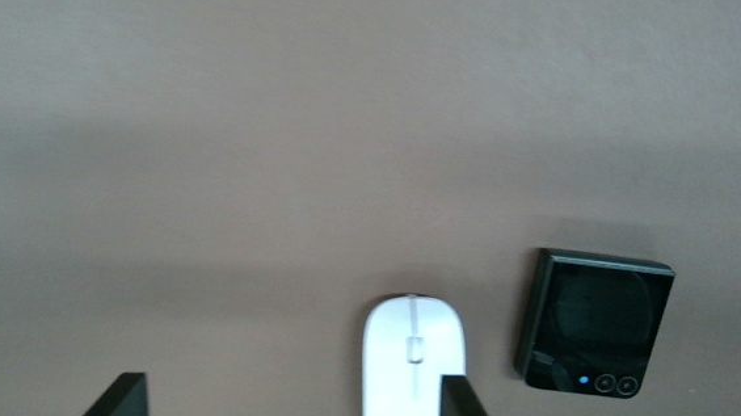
Where in the image do you see the mouse, and how far from the camera (in m)?
(413, 395), 0.287 meters
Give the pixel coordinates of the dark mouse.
No dark mouse in view
Is a phone visible? (yes/no)
Yes
